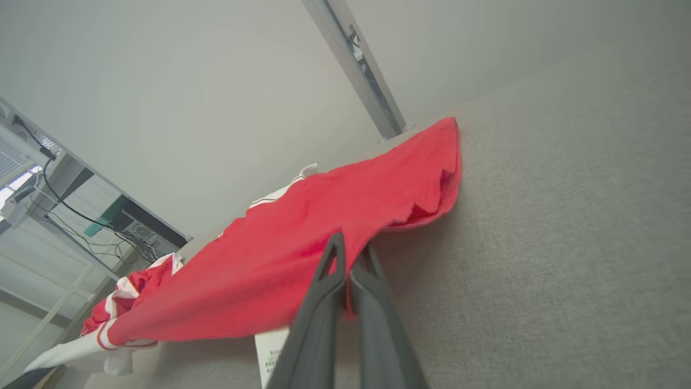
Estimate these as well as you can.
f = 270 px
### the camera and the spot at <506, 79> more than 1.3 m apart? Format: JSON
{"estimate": false}

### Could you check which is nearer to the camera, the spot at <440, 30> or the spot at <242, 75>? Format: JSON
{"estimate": "spot at <440, 30>"}

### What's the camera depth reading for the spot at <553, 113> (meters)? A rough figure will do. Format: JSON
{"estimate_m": 0.26}

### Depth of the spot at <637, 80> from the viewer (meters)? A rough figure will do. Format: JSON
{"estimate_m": 0.23}

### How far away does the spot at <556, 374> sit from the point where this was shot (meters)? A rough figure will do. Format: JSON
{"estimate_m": 0.13}

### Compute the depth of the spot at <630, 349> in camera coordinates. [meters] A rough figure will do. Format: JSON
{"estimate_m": 0.12}

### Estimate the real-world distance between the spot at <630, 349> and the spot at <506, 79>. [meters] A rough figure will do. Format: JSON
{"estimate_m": 0.61}

